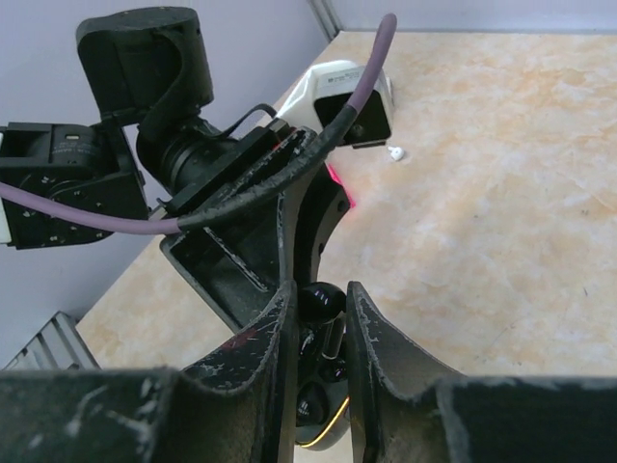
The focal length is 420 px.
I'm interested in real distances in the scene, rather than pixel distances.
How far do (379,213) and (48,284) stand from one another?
53.5 cm

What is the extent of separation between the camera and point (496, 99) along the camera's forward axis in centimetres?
51.7

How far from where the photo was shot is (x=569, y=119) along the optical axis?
448 mm

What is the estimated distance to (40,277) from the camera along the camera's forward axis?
2.194 feet

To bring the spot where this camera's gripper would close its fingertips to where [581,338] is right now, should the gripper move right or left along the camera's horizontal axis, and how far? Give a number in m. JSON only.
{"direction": "right", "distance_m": 0.216}

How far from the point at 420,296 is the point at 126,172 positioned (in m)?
0.287

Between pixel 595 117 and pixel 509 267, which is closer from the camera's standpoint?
pixel 509 267

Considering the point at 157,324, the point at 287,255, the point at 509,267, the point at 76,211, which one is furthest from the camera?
the point at 157,324

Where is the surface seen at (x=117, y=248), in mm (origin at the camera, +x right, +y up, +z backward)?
(-327, -29, -735)

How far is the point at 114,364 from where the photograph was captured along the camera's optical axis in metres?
0.567

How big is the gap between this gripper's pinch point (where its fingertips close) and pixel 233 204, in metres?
0.077

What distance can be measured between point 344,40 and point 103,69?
2.117 ft

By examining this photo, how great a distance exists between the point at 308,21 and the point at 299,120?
0.684 m

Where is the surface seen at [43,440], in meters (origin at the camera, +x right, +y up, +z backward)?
(-0.020, -0.016, -0.032)

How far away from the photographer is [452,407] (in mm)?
32

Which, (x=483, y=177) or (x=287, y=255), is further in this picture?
(x=483, y=177)

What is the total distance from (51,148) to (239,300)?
0.165 m

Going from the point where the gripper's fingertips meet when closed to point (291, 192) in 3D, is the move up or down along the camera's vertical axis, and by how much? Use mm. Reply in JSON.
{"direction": "up", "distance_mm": 41}

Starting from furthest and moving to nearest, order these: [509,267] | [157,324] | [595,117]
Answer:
1. [157,324]
2. [595,117]
3. [509,267]

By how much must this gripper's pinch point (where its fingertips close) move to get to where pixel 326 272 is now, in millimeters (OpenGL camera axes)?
(15, -26, -338)

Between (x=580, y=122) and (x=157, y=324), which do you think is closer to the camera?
(x=580, y=122)

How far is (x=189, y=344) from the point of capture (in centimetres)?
52.5

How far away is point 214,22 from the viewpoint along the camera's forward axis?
2.328ft

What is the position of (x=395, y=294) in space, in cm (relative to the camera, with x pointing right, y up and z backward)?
(9.1, -6.5, -42.7)

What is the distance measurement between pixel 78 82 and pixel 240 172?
1.687 ft

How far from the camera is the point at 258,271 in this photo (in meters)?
0.201

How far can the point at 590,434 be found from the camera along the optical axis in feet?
0.098
